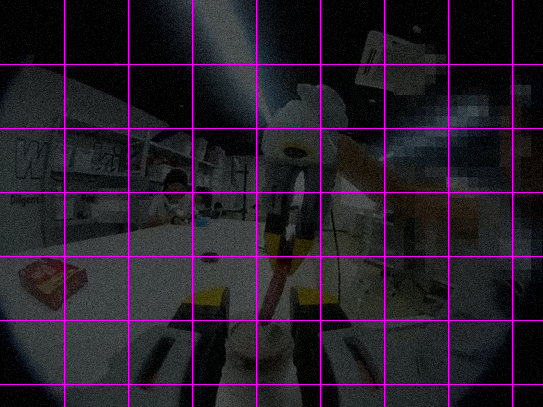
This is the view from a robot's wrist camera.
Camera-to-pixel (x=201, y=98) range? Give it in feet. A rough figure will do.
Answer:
8 feet.
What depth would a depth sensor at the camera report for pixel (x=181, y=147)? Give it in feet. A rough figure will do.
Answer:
10 feet.
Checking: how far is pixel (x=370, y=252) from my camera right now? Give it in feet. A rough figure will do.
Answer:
6 feet.
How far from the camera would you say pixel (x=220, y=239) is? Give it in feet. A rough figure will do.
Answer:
4 feet.
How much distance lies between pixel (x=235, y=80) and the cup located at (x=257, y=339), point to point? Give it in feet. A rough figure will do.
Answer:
9 feet.
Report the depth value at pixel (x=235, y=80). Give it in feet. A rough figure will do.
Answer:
7 feet.
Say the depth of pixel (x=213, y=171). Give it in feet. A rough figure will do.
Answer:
15 feet.
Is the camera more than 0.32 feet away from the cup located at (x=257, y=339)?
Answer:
Yes.
